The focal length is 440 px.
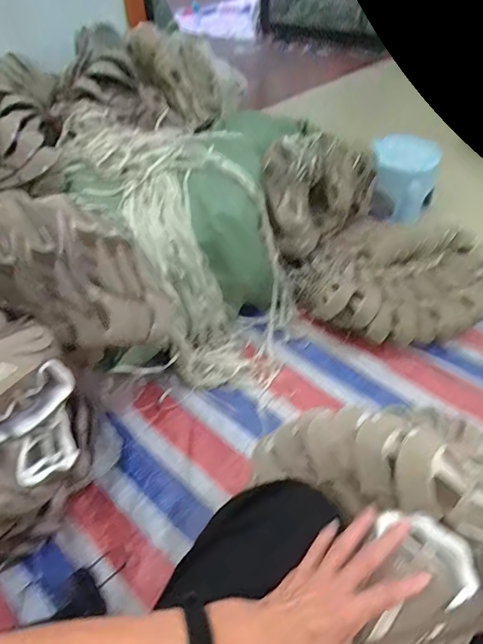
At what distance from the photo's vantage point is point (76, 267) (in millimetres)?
599

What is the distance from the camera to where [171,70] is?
1175 millimetres

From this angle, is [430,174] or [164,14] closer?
[430,174]

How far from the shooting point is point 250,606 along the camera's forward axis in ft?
1.238

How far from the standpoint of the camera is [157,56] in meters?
1.179

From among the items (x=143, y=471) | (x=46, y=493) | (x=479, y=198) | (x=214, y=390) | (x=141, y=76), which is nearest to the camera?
(x=46, y=493)

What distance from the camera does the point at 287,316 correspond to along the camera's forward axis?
3.862 feet

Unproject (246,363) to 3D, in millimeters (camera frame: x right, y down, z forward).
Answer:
(12, 98, 1056)

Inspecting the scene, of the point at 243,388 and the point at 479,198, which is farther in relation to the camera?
the point at 479,198

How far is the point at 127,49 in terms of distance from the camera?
1.252 metres

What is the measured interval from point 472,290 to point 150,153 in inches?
31.09

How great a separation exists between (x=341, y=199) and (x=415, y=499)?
0.793m

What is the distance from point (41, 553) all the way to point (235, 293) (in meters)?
0.624

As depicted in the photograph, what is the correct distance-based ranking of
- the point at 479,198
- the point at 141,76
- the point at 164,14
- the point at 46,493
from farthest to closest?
the point at 164,14
the point at 479,198
the point at 141,76
the point at 46,493

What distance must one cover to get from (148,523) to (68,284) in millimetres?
480

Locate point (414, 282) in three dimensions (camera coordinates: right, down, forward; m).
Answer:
(0.412, -0.094, 1.056)

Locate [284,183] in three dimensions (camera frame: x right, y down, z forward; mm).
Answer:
(100, -326, 1041)

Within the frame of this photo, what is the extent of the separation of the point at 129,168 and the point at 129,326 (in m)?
0.437

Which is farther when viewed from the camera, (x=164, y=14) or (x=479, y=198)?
(x=164, y=14)

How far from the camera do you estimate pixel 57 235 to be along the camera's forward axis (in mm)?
563

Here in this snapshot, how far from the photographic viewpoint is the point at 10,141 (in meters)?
0.852

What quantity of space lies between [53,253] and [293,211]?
657 mm

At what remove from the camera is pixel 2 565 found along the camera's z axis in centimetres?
73.3
